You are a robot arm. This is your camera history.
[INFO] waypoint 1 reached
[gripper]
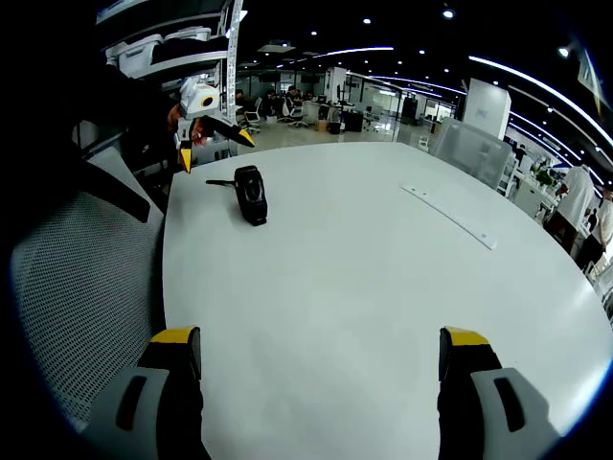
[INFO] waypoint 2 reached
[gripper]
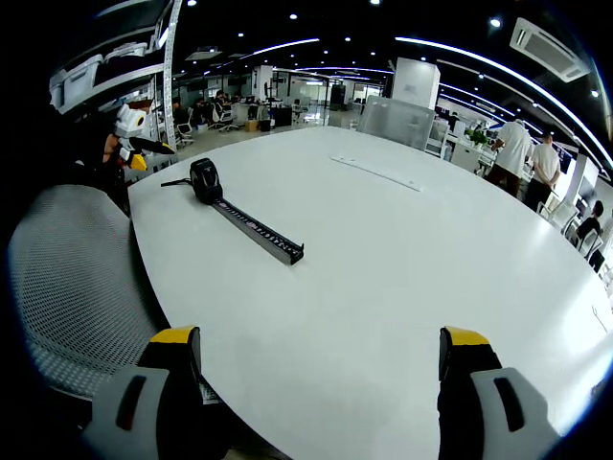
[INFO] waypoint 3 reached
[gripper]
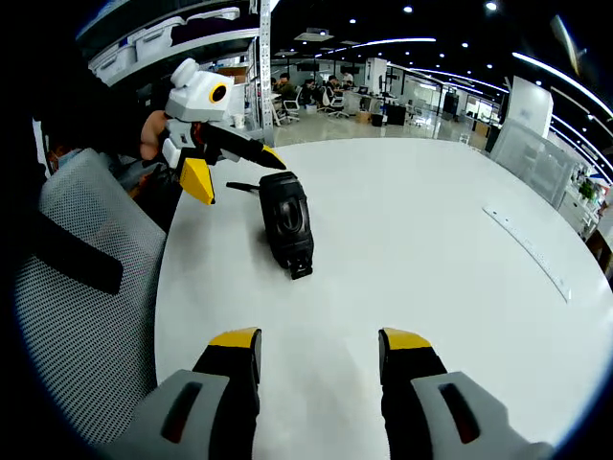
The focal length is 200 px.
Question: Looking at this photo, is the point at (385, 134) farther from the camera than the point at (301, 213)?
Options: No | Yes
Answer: Yes

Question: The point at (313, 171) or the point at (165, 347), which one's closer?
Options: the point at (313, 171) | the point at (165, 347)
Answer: the point at (165, 347)

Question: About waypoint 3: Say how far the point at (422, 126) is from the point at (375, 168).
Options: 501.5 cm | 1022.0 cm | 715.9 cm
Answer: 501.5 cm

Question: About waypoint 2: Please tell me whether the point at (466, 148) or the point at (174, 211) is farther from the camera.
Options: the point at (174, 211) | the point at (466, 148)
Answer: the point at (466, 148)

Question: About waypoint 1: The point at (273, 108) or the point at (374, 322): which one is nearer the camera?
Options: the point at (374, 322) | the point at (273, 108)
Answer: the point at (374, 322)

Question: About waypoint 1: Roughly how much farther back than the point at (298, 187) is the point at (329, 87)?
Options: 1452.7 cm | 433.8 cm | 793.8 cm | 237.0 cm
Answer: 433.8 cm

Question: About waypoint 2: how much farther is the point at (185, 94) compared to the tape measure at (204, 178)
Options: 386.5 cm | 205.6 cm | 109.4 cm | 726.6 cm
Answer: 386.5 cm

